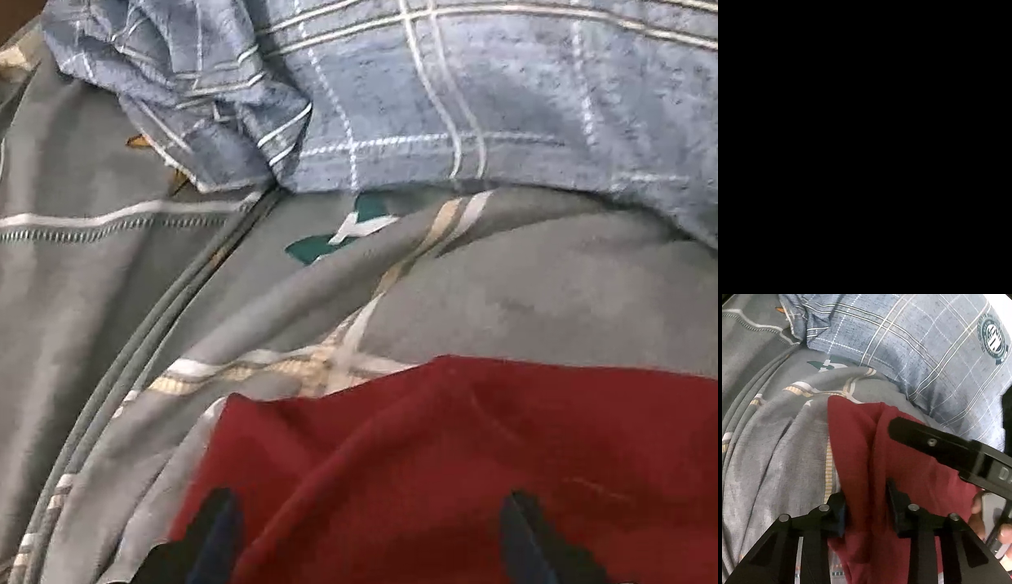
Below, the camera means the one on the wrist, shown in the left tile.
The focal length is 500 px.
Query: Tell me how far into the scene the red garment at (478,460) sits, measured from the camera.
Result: 5.5 inches
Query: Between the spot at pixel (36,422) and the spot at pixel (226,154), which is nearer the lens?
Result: the spot at pixel (36,422)
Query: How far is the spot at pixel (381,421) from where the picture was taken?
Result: 5.9 inches
